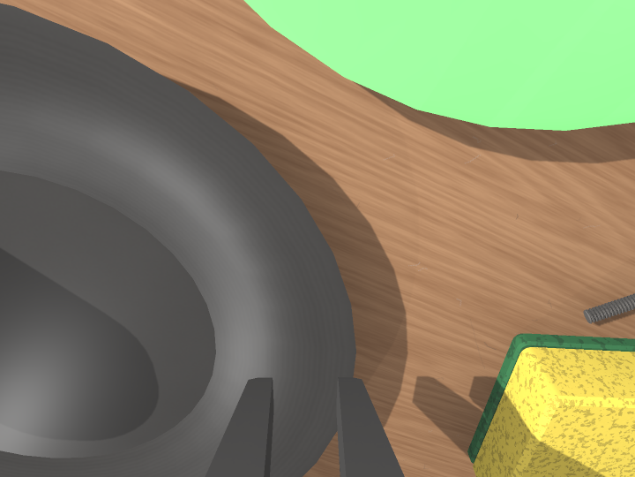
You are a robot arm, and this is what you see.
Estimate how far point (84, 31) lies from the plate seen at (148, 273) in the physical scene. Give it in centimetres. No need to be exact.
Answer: 7 centimetres
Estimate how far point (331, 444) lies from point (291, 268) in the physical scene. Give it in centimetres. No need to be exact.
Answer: 10 centimetres
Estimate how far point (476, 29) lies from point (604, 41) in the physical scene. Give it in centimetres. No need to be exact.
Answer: 3 centimetres
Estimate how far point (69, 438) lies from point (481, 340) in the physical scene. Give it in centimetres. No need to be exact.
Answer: 16 centimetres
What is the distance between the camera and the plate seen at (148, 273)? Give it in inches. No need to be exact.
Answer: 6 inches
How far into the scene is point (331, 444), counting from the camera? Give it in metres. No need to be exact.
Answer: 0.20 metres
